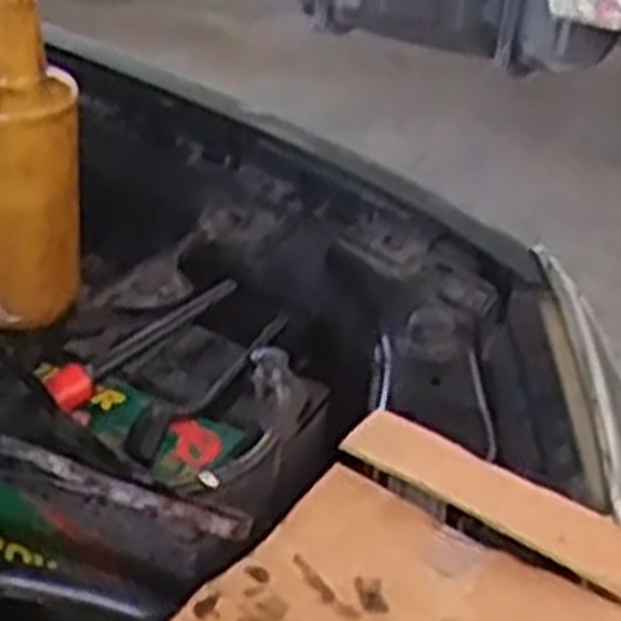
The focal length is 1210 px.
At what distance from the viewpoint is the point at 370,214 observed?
904 millimetres

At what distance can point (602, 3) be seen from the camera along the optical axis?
274.3 cm

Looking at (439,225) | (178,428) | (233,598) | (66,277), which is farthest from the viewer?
(439,225)

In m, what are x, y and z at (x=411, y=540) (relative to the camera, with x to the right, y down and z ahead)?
(0.054, 0.123, 0.662)

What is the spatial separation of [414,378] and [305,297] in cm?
12.9

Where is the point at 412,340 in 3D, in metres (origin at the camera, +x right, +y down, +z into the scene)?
(0.071, 0.021, 0.858)

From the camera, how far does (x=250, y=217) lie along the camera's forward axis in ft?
3.159

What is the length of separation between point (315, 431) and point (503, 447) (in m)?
0.182

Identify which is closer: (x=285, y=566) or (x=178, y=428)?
(x=285, y=566)

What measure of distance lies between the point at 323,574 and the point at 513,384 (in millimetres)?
256

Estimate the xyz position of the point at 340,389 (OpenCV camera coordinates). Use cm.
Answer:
(2.2, 6.0, 92.8)

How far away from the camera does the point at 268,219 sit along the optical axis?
0.951 meters

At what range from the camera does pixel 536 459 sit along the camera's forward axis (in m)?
0.840

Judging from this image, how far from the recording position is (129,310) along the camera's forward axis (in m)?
0.805

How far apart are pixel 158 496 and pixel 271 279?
346 millimetres

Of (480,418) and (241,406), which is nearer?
(241,406)

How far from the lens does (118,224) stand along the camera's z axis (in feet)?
3.469

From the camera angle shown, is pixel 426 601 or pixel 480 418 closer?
pixel 426 601

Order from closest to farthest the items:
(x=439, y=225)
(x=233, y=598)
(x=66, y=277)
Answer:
(x=233, y=598) < (x=66, y=277) < (x=439, y=225)

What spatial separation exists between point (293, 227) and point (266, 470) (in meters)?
0.298

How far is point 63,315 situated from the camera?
0.782 meters

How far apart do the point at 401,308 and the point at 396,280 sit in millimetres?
22

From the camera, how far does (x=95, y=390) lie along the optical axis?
2.451ft
